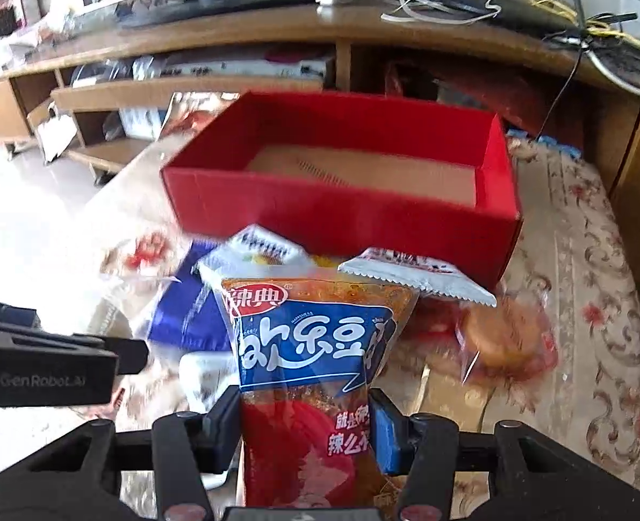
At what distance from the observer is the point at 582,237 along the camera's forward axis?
33.1 centimetres

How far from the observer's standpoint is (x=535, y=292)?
0.29 m

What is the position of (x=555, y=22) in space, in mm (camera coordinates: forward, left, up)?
(448, -355, 369)

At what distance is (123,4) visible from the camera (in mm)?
926

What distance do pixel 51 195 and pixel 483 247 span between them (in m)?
1.17

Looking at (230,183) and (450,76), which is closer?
(230,183)

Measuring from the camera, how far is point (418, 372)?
0.818 ft

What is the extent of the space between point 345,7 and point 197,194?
46.2cm

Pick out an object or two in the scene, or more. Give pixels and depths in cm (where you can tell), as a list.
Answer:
- blue label [310,376]: 12.2 cm
- long white noodle-snack bag [417,274]: 26.1 cm
- clear-wrapped orange bun [503,338]

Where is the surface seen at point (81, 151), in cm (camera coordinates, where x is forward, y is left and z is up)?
(85.8, 59.4, 29.1)

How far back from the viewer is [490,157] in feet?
1.23

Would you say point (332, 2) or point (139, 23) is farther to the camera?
point (139, 23)

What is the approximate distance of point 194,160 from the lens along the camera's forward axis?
0.35m

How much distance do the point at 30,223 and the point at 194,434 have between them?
1.13 meters

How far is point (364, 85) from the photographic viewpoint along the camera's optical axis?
548mm

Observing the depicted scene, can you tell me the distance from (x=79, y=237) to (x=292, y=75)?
365mm

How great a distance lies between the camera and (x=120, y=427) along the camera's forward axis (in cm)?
22.4

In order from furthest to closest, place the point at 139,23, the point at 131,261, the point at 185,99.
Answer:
the point at 139,23 → the point at 185,99 → the point at 131,261
